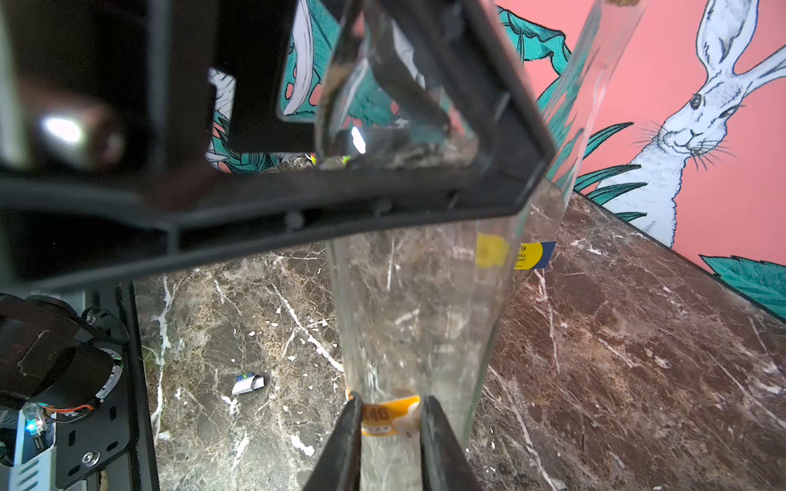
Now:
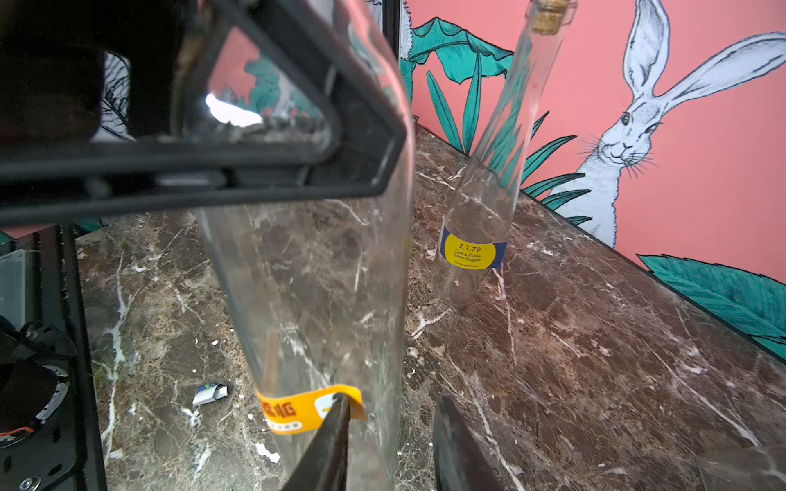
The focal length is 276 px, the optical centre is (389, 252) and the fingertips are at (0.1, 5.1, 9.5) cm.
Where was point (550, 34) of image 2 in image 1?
[630, 4]
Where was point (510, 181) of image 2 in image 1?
[558, 174]
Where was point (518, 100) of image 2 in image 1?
[575, 85]
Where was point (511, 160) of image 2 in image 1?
[561, 152]
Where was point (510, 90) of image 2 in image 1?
[570, 76]
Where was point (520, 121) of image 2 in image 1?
[576, 108]
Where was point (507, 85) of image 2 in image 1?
[568, 70]
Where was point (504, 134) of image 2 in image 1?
[554, 123]
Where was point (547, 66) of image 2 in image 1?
[620, 45]
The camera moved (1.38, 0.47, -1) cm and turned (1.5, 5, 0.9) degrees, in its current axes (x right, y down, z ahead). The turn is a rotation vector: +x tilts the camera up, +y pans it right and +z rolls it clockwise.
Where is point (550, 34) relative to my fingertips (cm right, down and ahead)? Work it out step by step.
Same point in image 1: (630, 4)
Lens distortion: small
With the camera's turn undone = (630, 4) rotated by (-1.5, -5, -0.9) degrees = (583, 29)
Disparity in x = 583 - 550 = 33 px
Pixels from centre = 583 - 389 = 194 px
Depth = (focal length · move right - pixels from centre · move ahead) / disparity = (276 · 1.38 - 194 · (-1)) / 33 = (380.88 - (-194)) / 33 = 574.88 / 33 = 17.4 cm
Right of the camera ≈ 10.2 cm
Down from the camera ≈ -12.9 cm
From the fingertips = (right, down, depth) - fingertips = (10.2, -12.9, 17.4) - (0.1, 5.1, 9.5) = (10.1, -18.0, 7.9) cm
Between the fingers? no
